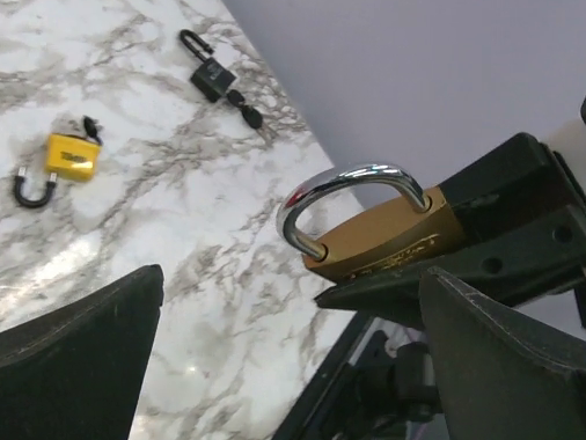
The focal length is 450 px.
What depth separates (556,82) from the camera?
0.590 meters

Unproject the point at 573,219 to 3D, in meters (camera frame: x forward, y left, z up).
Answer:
(0.189, -0.121, 0.000)

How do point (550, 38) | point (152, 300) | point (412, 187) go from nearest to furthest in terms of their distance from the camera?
point (152, 300)
point (412, 187)
point (550, 38)

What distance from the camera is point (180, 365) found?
1.575 ft

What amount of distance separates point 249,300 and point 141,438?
19.5 centimetres

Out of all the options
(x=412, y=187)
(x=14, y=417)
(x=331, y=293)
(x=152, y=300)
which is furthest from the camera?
(x=331, y=293)

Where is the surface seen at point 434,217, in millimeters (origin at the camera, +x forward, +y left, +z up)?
(194, -61, 1)

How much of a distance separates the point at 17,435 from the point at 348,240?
146mm

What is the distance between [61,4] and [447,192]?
533mm

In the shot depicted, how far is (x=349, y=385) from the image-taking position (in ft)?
2.015

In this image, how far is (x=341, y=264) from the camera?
203 millimetres

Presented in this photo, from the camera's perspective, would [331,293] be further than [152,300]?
Yes

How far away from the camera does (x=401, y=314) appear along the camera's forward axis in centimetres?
23.4

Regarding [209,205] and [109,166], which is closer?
[109,166]

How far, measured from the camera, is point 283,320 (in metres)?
0.590

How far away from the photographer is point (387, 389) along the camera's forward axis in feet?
1.884

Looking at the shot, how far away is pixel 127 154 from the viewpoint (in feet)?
1.735

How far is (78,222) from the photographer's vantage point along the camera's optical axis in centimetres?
46.3

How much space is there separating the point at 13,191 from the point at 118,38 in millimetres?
254

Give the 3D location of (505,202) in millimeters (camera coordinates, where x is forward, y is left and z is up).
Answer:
(222, -106, 9)

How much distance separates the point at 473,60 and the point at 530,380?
2.132ft

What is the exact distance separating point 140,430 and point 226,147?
36.4 centimetres

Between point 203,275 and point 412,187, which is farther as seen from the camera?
point 203,275
